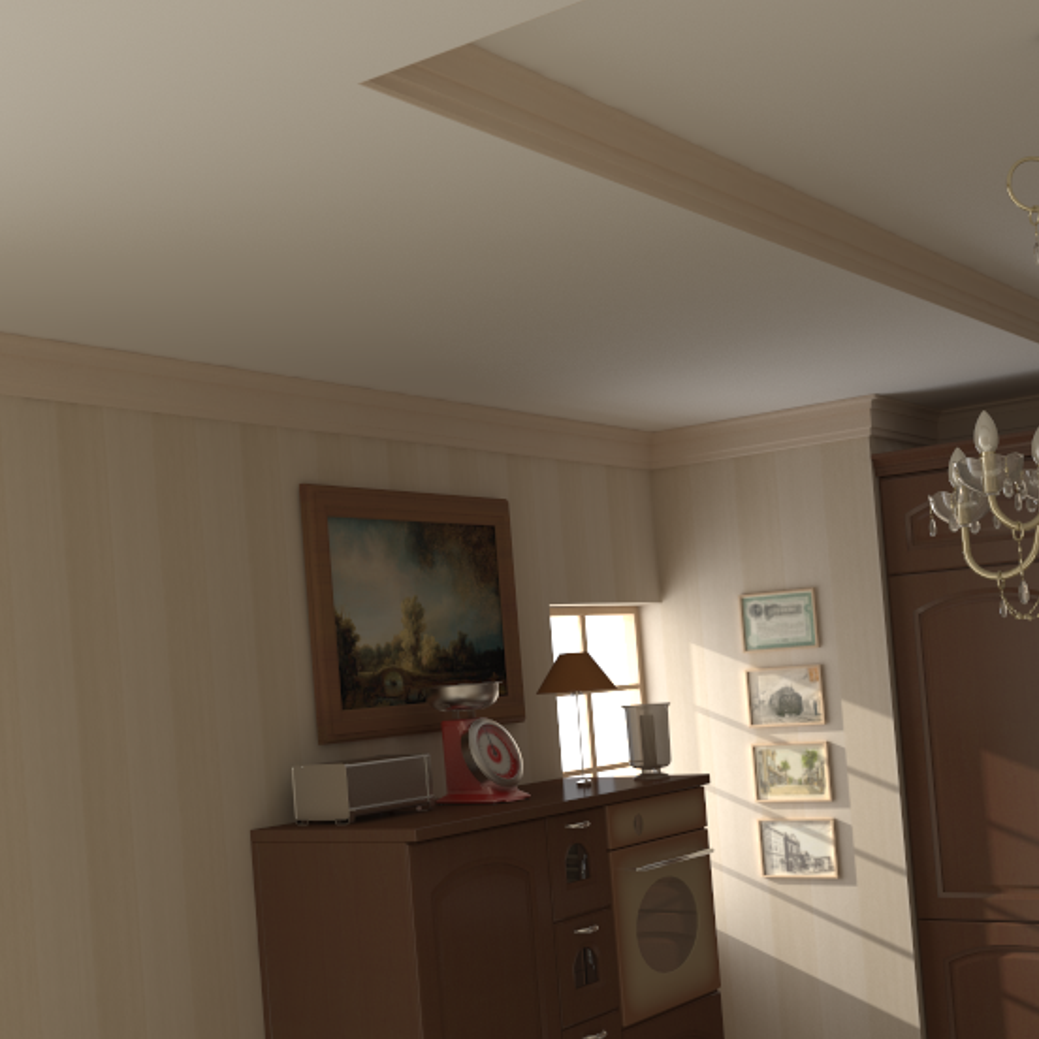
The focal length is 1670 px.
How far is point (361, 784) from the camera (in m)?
4.18
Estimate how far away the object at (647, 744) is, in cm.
496.3
